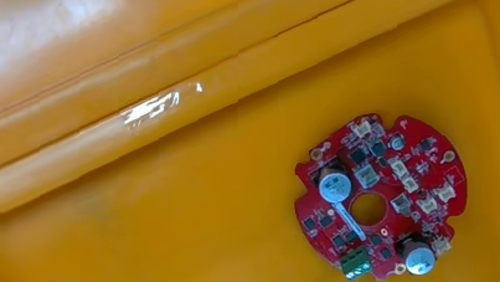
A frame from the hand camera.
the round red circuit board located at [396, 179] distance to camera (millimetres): 255
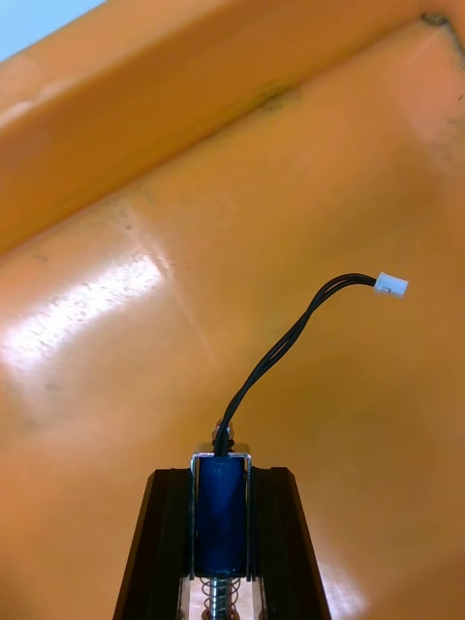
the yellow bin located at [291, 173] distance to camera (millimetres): 159
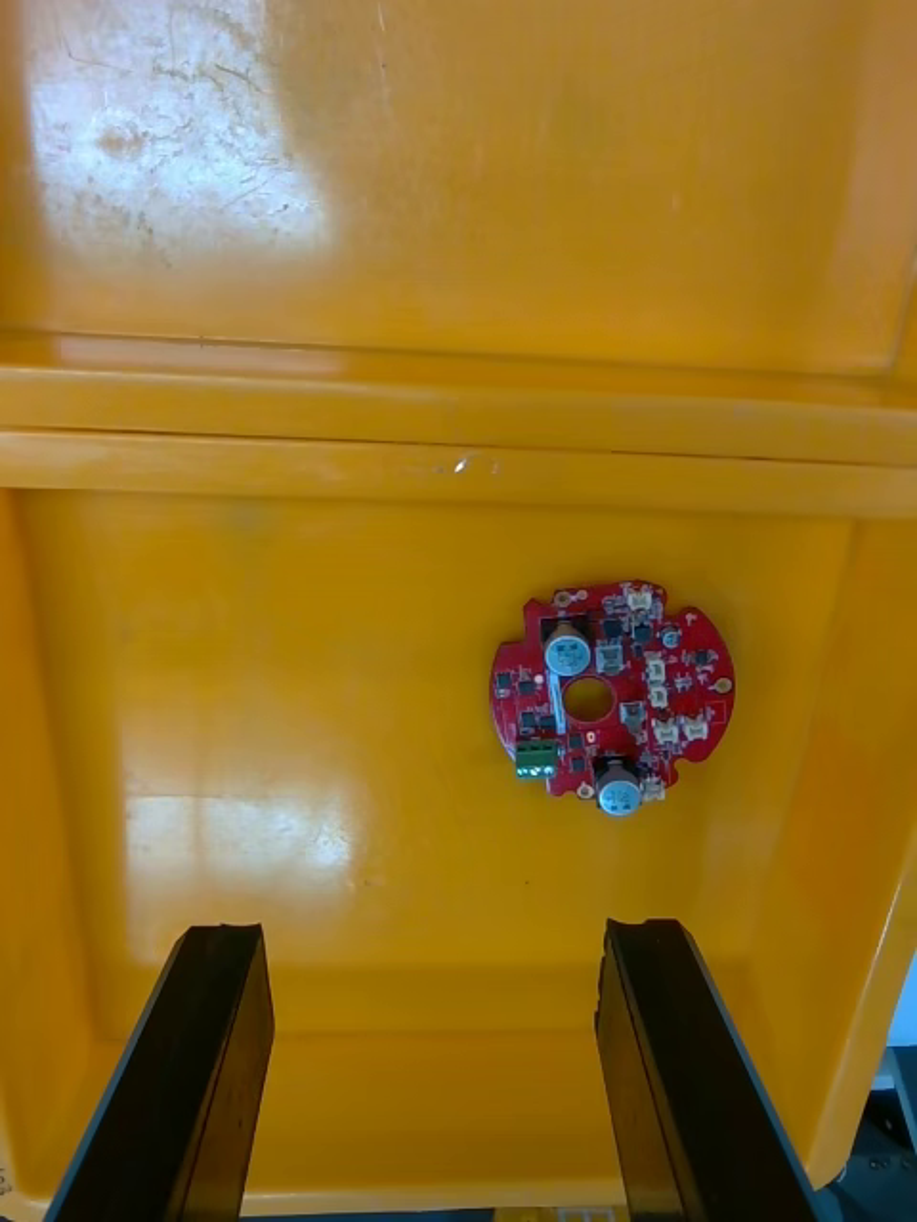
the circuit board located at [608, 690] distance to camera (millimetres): 289
